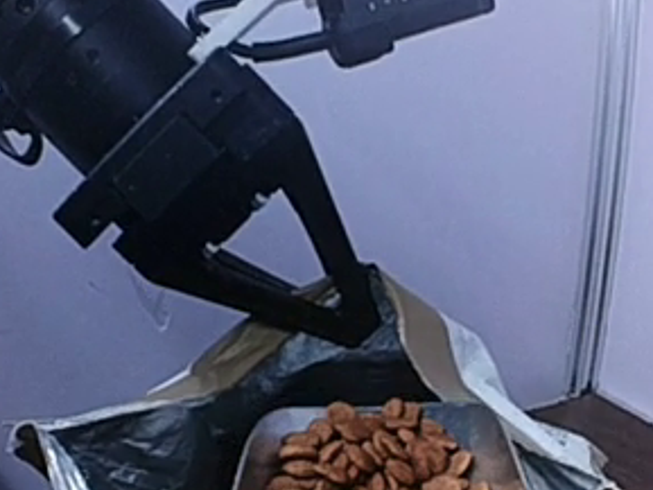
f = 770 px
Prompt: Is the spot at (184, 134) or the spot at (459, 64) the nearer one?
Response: spot at (184, 134)

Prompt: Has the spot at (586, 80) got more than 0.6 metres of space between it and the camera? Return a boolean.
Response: True

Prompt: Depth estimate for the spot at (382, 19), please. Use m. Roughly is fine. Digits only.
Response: 0.23

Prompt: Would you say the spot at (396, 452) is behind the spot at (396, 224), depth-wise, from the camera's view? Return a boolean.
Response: False

